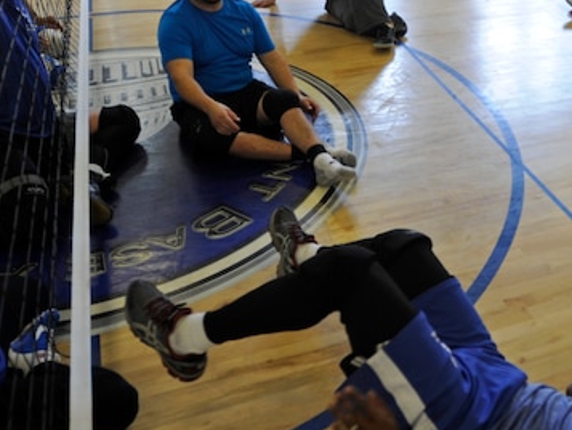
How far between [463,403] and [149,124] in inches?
119

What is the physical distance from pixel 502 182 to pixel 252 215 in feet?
4.56

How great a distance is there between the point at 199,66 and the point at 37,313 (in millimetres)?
1854

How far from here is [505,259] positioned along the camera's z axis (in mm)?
3315

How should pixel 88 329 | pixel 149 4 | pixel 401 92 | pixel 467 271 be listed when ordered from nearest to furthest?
pixel 88 329, pixel 467 271, pixel 401 92, pixel 149 4

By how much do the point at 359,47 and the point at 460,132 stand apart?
5.04 ft

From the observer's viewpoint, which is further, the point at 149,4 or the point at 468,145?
the point at 149,4

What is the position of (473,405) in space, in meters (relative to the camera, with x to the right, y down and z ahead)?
(0.57, 0.57, 2.13)

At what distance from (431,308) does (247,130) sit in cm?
219

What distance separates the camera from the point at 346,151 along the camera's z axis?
160 inches

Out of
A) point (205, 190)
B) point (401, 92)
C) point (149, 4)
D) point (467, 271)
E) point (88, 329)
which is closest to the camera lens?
point (88, 329)

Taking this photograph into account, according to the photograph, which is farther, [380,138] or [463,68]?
[463,68]

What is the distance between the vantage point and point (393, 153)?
4.15 metres

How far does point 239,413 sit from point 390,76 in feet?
10.1

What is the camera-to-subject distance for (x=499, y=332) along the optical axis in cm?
292

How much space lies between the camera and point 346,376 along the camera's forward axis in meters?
2.66

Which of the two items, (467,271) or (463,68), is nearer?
(467,271)

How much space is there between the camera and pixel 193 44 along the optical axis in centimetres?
417

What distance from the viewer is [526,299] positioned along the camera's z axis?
3.08 meters

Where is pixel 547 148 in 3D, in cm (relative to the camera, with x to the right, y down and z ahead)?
(159, -40, 414)

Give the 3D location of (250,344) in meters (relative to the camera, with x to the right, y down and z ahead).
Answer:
(-0.13, 0.51, 2.97)

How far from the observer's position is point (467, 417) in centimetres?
211

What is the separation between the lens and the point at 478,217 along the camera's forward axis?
360 cm
